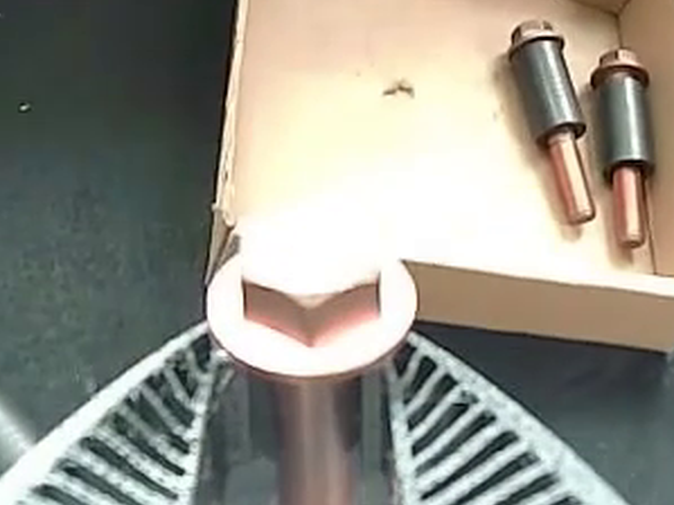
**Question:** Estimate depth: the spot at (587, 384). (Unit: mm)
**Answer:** 326

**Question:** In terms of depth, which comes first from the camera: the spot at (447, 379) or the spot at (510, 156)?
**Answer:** spot at (447, 379)

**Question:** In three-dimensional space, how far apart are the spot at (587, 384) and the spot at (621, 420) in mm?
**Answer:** 15

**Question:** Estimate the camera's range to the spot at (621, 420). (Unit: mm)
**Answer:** 325

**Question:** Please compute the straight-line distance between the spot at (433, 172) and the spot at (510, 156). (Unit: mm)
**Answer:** 33

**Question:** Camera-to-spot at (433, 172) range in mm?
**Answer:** 348

